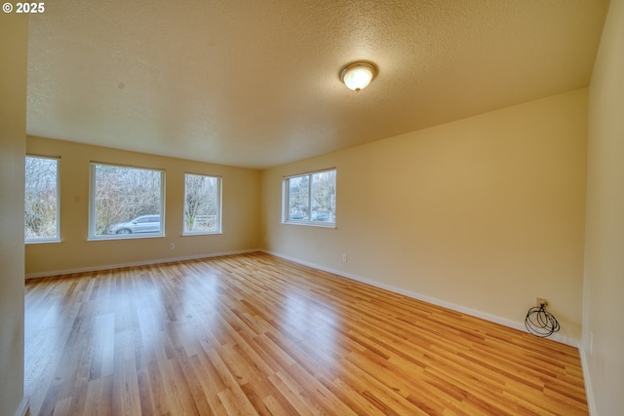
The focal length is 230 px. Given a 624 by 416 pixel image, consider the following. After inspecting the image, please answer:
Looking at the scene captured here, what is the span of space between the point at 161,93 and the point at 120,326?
239 cm

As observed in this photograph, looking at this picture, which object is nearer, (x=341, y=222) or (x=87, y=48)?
(x=87, y=48)

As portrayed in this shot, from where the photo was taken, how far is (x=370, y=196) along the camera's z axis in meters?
3.76

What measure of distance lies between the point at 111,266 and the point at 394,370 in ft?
17.3

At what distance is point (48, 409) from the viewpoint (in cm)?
135

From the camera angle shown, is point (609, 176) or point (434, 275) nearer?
point (609, 176)

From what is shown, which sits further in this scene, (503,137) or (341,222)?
(341,222)

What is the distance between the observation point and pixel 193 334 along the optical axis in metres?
2.19

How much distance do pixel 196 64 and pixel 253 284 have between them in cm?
299

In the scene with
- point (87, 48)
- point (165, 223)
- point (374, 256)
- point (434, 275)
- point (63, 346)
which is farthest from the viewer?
point (165, 223)

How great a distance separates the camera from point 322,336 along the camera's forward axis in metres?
2.19

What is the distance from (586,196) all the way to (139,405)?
380 cm

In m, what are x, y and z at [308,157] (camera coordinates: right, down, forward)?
(-0.07, -1.10, 4.92)

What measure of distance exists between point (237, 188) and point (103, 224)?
9.05 ft

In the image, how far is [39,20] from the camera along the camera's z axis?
139cm

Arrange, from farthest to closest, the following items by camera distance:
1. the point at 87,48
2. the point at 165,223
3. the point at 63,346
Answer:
the point at 165,223, the point at 63,346, the point at 87,48

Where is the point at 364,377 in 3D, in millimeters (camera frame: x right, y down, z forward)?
(380, 1237, 1658)

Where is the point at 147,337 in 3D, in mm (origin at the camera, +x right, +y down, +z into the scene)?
(-1539, 1214, 2129)

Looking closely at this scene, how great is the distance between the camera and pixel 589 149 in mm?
1968

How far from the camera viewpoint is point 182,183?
5.20m

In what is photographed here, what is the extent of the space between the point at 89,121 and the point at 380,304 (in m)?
4.54

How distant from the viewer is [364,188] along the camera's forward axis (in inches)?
153

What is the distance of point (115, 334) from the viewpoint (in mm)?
2166
